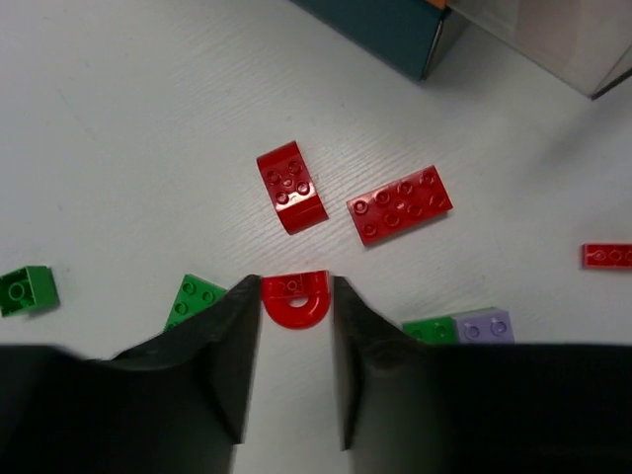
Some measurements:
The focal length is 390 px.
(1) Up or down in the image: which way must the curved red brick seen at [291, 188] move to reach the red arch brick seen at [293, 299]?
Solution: down
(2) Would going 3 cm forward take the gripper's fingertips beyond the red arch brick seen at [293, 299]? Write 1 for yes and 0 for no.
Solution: 0
